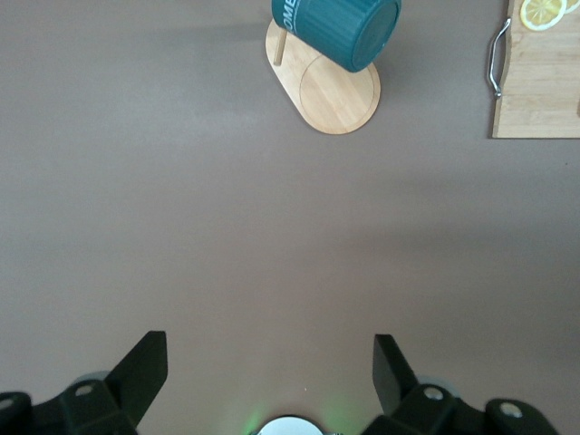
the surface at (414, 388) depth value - 11 cm.
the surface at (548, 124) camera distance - 55 cm.
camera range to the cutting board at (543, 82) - 54 cm.
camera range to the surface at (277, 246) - 63 cm.
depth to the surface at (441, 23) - 54 cm.
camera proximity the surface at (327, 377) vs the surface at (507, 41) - The surface at (507, 41).
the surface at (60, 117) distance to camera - 60 cm.
